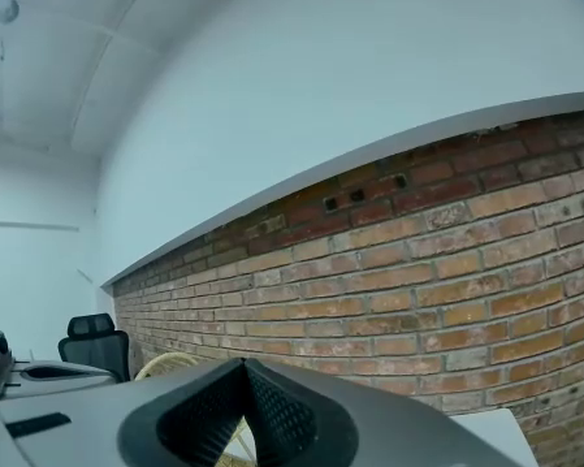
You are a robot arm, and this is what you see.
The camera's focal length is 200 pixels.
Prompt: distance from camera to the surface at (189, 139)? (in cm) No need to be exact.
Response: Somewhere near 75 cm.

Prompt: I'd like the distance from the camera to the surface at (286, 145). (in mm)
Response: It's about 515 mm away.

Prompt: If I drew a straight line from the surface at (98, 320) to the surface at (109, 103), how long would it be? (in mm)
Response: It comes to 2113 mm.

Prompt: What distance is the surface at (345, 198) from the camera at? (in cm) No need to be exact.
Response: Depth: 58 cm.

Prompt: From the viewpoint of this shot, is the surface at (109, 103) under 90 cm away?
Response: No.

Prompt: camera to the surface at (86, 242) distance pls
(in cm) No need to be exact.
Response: 149 cm from the camera.

